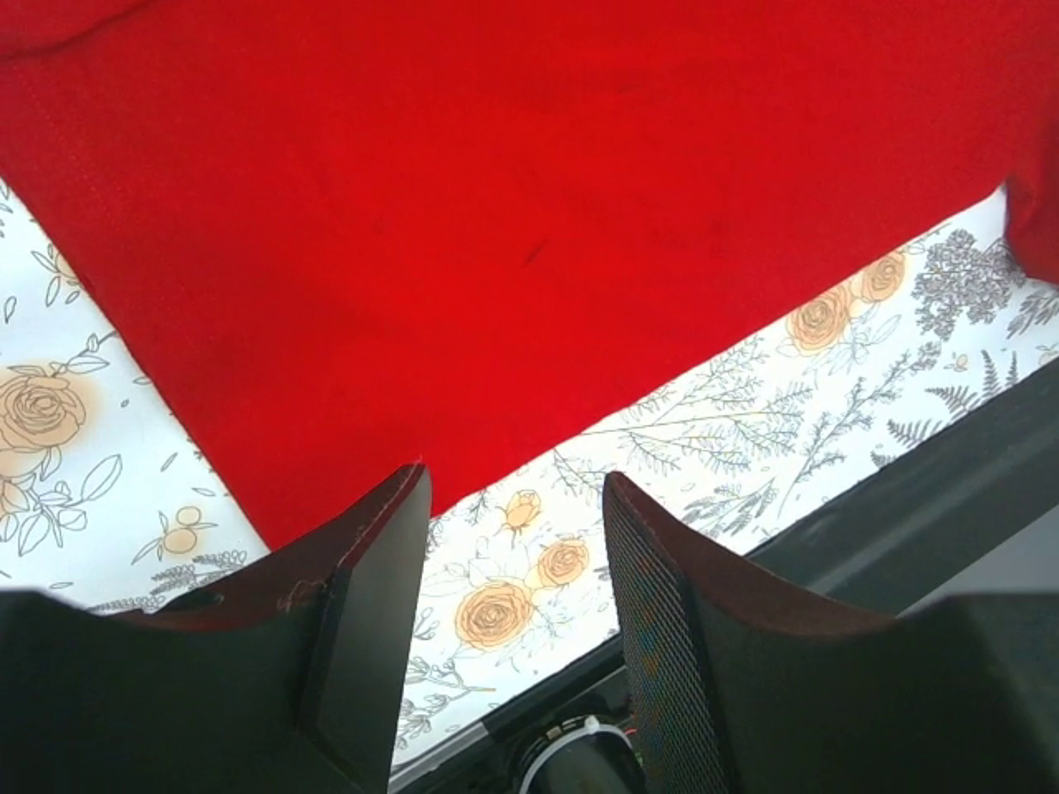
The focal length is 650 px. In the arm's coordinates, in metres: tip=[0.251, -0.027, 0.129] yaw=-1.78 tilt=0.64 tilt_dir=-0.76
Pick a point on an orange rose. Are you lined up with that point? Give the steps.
Orange rose: pixel (493, 612)
Going straight down, the gripper lands at: (407, 354)
Offset right in the image: about 0.035 m
Offset up in the image: about -0.132 m
Image right, in the arm's axes = (cos(yaw), sin(yaw)) = (cos(-1.78), sin(-1.78)) = (-0.208, -0.978)
Image up, in the arm's axes = (-sin(yaw), cos(yaw)) = (0.978, -0.208)
Move = offset right * image right + offset up * image up = 0.035 * (-0.208, -0.978) + (-0.132) * (0.978, -0.208) = (-0.136, -0.007) m
Goal = tip + move = (0.251, -0.027) + (-0.136, -0.007) = (0.115, -0.034) m
Distance to move = sqrt((-0.136)^2 + (-0.007)^2) = 0.136 m
Lined up (within 0.02 m)? 0.136 >= 0.02, so no
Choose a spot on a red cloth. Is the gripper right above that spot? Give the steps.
Red cloth: pixel (391, 232)
Going straight down, the gripper lands at: (407, 354)
Offset right in the image: about -0.003 m
Offset up in the image: about 0.046 m
Image right, in the arm's axes = (cos(yaw), sin(yaw)) = (cos(-1.78), sin(-1.78)) = (-0.208, -0.978)
Image up, in the arm's axes = (-sin(yaw), cos(yaw)) = (0.978, -0.208)
Move = offset right * image right + offset up * image up = -0.003 * (-0.208, -0.978) + 0.046 * (0.978, -0.208) = (0.046, -0.007) m
Goal = tip + move = (0.251, -0.027) + (0.046, -0.007) = (0.297, -0.034) m
Distance to move = sqrt(0.046^2 + (-0.007)^2) = 0.047 m
Lined up (within 0.02 m)? 0.047 >= 0.02, so no
